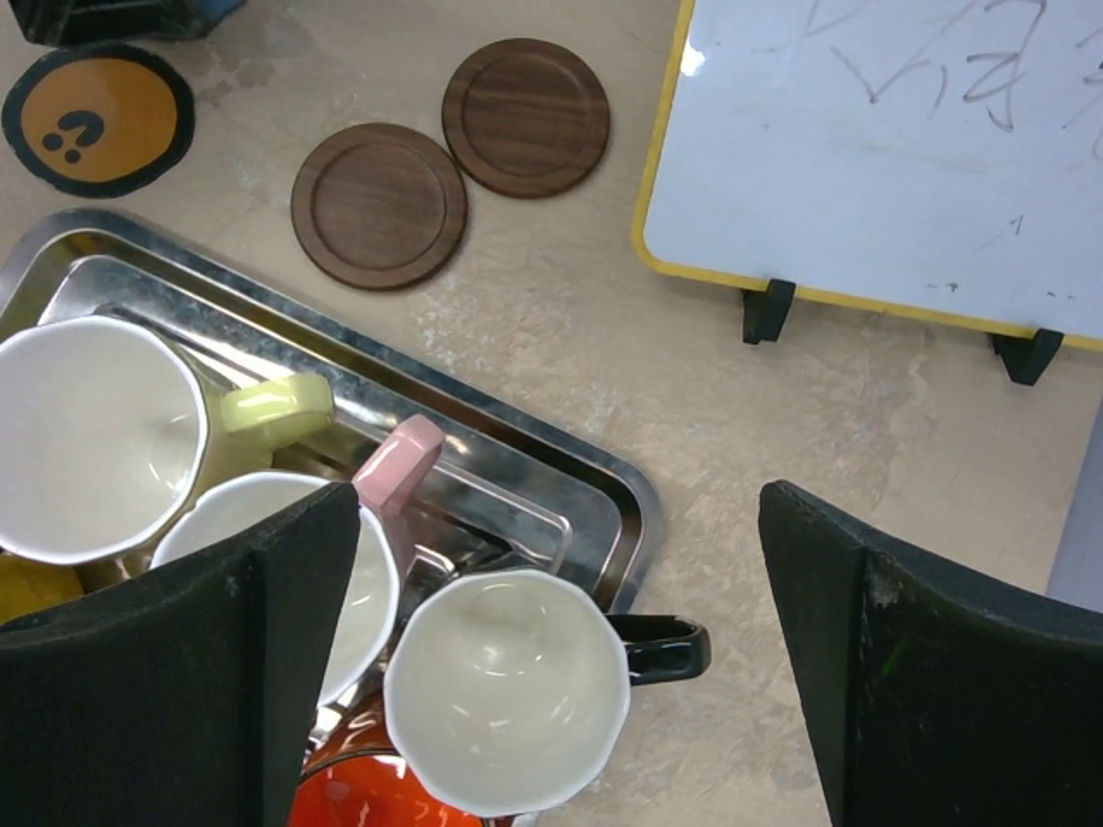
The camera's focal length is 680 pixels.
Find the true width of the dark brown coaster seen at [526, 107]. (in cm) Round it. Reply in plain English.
A grasp on the dark brown coaster seen at [526, 107] requires a jaw opening of about 9 centimeters.
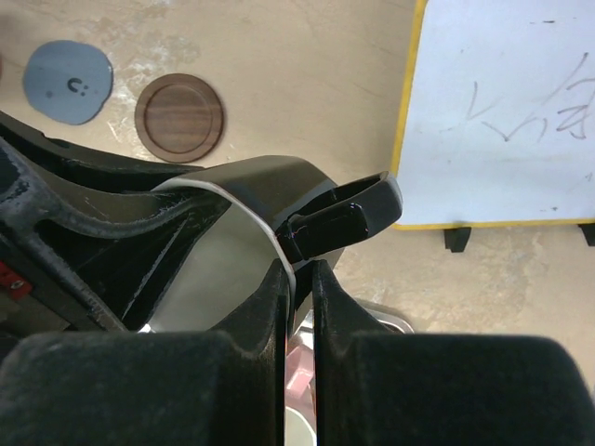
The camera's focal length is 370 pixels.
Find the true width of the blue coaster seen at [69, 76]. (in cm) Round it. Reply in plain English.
A grasp on the blue coaster seen at [69, 76] requires a jaw opening of about 9 centimeters.
